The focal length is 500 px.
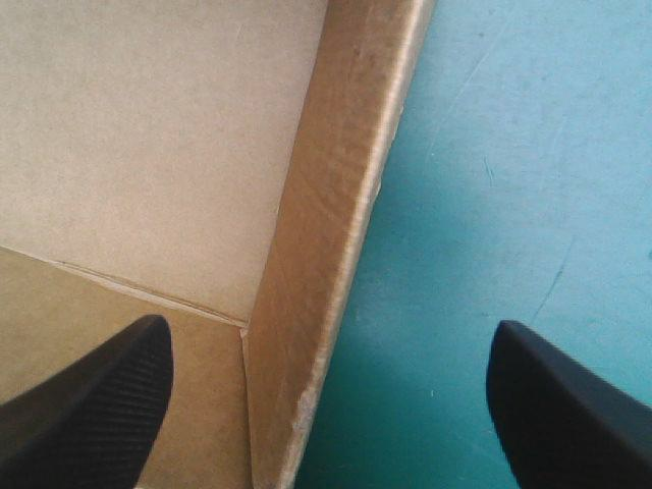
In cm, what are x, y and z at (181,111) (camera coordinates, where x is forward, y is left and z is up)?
(23.0, 6.5, 5.0)

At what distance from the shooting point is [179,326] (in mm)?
225

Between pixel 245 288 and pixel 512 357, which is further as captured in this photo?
pixel 245 288

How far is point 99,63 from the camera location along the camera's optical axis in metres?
0.230

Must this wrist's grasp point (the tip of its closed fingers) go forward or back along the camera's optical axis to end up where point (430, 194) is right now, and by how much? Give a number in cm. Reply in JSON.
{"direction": "forward", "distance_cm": 10.2}

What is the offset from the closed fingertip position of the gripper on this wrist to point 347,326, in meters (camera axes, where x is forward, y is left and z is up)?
(0.117, -0.010, -0.018)

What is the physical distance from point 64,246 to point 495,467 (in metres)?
0.230

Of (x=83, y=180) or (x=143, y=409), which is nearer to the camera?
(x=143, y=409)

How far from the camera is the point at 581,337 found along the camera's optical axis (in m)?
0.224

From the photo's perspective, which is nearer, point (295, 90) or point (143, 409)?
point (143, 409)

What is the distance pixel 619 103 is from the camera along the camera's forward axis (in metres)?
0.208

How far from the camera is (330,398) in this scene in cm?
24.6

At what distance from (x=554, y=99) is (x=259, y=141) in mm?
127

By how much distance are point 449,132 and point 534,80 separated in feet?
0.129

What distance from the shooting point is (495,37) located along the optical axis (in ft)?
0.693

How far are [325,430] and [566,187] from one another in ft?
0.522

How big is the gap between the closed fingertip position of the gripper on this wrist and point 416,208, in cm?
11.7

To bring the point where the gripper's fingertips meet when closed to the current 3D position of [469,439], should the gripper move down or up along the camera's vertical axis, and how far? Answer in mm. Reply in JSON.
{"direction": "down", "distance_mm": 71}

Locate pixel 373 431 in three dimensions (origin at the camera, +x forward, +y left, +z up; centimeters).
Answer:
(24.5, -2.3, -10.2)

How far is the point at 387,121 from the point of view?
0.394ft

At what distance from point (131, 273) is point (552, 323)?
19.6cm

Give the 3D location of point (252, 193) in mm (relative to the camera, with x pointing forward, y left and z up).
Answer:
(232, 34, 13)

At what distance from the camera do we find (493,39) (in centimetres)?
21.1

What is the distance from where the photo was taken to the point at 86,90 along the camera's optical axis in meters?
0.232

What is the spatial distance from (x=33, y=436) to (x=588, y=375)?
0.092 meters
